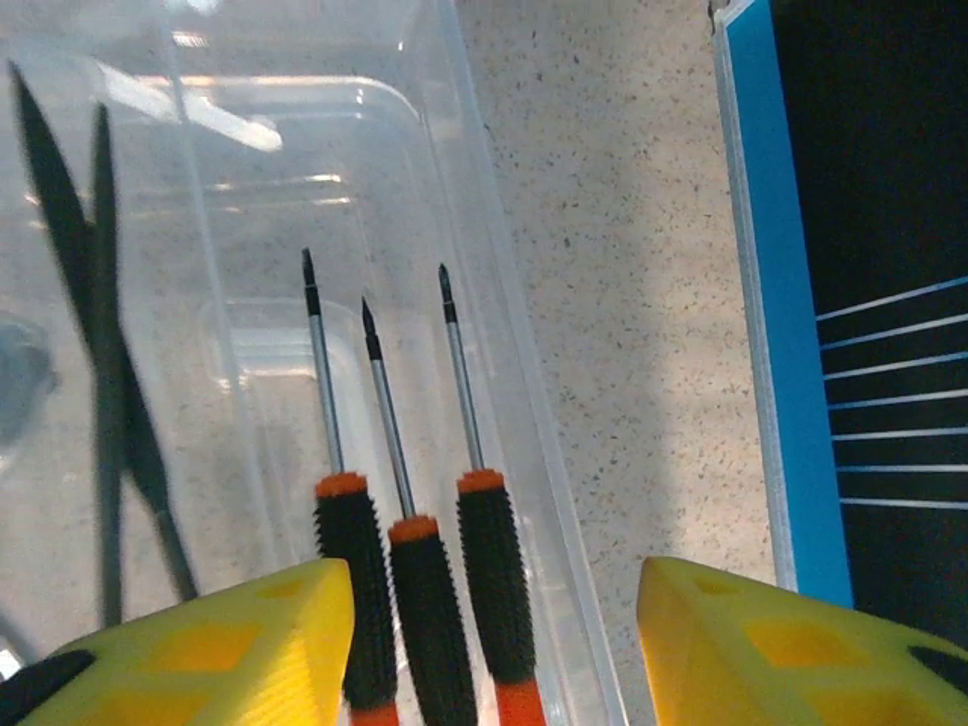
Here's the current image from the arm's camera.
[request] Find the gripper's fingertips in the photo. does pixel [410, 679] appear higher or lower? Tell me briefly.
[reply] In the photo, pixel [410, 679] appears lower than the gripper's fingertips.
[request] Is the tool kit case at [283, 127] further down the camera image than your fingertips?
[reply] No.
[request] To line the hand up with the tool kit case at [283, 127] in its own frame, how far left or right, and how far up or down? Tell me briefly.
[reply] Go 8.8 centimeters left and 5.4 centimeters up.
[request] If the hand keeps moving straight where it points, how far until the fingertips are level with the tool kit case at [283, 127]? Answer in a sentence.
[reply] The forward offset of the tool kit case at [283, 127] from the gripper's fingertips along the approach axis is 20.1 centimeters.
